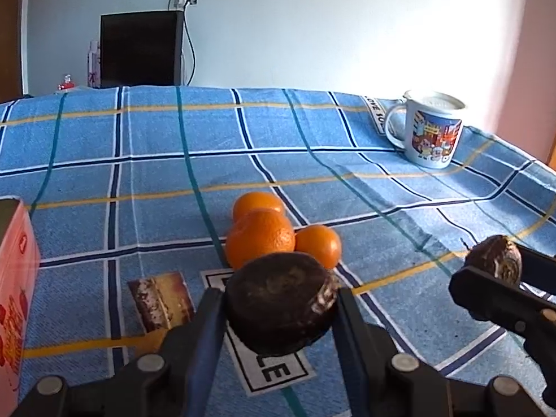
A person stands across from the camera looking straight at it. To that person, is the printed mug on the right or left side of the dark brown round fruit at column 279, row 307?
left
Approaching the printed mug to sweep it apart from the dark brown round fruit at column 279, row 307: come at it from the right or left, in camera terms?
left
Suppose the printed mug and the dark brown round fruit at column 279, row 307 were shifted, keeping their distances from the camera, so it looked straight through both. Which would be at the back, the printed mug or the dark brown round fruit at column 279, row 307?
the printed mug
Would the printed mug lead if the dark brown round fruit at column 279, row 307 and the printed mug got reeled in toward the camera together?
no
